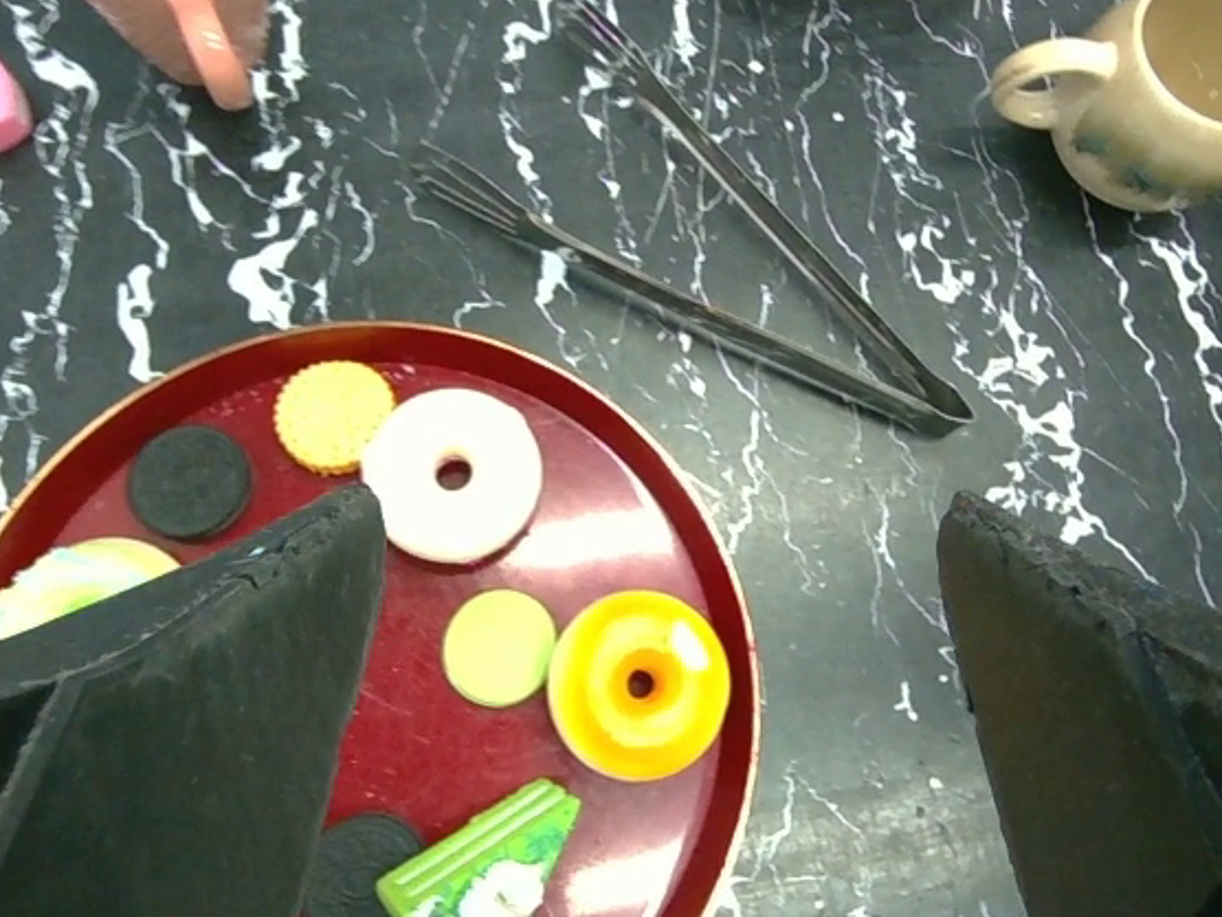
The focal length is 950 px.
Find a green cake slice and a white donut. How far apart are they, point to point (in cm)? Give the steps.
Green cake slice: pixel (480, 874), depth ≈ 32.5 cm
White donut: pixel (453, 526), depth ≈ 36.8 cm
Gap across the image ≈ 11.5 cm
Depth gap = 36.8 − 32.5 = 4.3 cm
Straight-line distance = √(gap across the image² + depth gap²) = √(11.5² + 4.3²) = 12.3 cm
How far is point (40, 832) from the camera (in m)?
0.07
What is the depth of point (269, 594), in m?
0.10
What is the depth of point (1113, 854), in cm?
9.0
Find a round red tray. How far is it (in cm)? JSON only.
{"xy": [440, 753], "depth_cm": 36.9}
